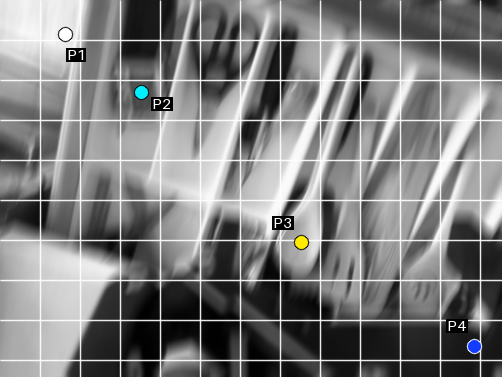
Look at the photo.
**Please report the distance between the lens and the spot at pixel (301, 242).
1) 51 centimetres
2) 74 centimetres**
1

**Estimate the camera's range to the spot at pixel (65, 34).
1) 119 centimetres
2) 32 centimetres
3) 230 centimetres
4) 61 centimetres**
1

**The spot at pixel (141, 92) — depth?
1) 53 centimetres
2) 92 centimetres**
1

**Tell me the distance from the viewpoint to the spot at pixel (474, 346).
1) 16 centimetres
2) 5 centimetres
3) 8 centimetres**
3

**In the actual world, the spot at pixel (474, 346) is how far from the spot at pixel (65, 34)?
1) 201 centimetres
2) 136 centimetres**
2

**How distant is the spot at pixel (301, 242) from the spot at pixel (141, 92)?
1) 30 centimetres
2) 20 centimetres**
1

